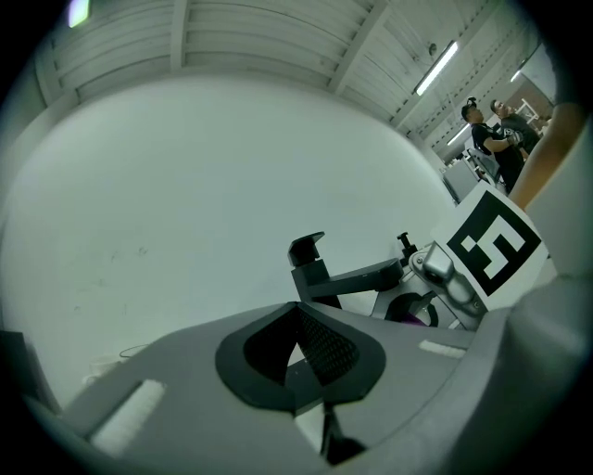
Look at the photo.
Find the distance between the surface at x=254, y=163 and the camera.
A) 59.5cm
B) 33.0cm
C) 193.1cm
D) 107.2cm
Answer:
B
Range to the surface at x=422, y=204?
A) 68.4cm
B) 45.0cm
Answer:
A
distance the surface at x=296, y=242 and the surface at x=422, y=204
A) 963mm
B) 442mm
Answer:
A
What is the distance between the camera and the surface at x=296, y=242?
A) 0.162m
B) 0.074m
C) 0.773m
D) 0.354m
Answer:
A
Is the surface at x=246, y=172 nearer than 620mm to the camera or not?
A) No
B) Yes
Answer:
B
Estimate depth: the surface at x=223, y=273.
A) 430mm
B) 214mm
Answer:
B
